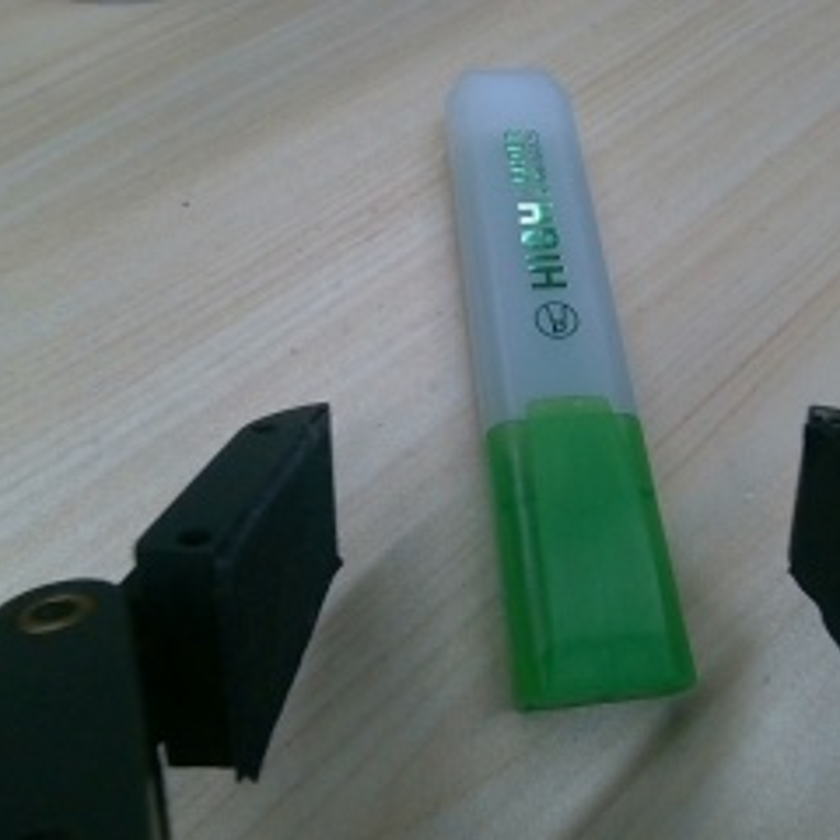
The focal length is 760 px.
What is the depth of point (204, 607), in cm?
6.4
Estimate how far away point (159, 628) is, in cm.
6.5
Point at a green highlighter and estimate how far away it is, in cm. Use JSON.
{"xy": [600, 638], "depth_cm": 10.1}
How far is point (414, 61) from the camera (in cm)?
17.3
